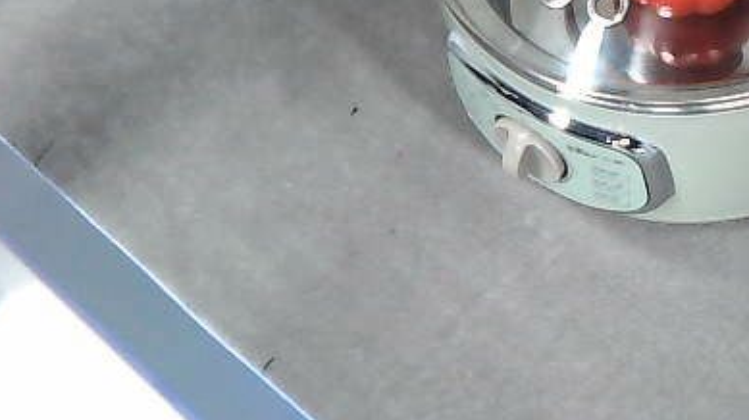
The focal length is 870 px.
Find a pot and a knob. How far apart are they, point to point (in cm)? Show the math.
Pot: at (726, 116), depth ≈ 33.1 cm
Knob: at (530, 157), depth ≈ 39.2 cm
Difference across the image ≈ 7.2 cm
Depth difference = 39.2 − 33.1 = 6.1 cm
Distance = √(difference across the image² + depth difference²) = √(7.2² + 6.1²) = 9.4 cm
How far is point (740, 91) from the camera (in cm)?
32.4
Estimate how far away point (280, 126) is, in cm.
53.1
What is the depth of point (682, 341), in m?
0.44
